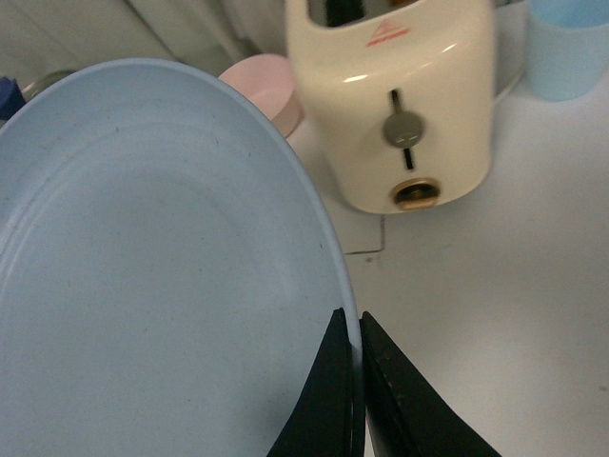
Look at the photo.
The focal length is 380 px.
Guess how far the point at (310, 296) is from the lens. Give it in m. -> 0.112 m
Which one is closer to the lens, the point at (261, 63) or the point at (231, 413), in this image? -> the point at (231, 413)
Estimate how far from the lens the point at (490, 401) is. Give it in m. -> 0.254 m
